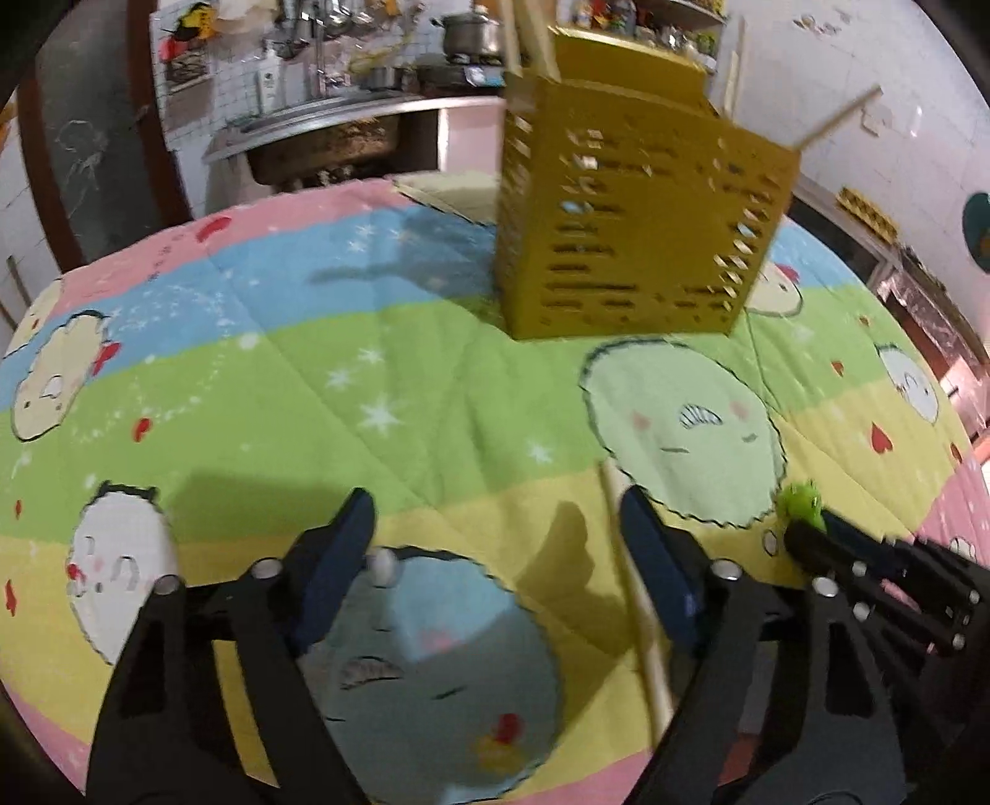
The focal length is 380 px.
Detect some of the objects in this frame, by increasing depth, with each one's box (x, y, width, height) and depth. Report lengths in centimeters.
wooden chopstick: [601, 458, 74, 287], 10.5 cm
small green object: [777, 481, 50, 51], 13.0 cm
gold metal basket: [494, 27, 306, 312], 14.4 cm
metal sink: [238, 88, 167, 46], 76.9 cm
gas stove: [416, 61, 89, 34], 91.3 cm
metal cooking pot: [358, 66, 49, 26], 95.6 cm

